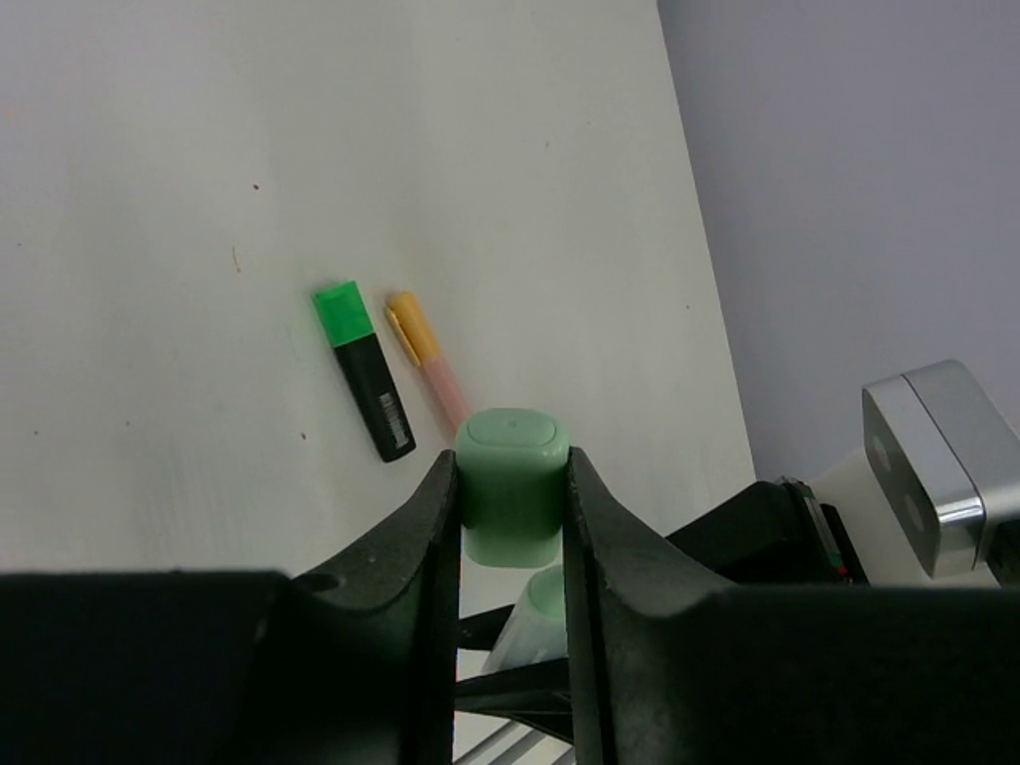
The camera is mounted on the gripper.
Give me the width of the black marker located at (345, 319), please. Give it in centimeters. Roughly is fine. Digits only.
2
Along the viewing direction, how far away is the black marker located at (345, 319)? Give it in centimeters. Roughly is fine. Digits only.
35
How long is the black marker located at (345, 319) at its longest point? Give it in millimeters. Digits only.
103
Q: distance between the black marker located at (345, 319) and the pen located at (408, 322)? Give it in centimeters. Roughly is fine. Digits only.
4
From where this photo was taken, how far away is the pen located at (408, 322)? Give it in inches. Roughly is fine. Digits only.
15
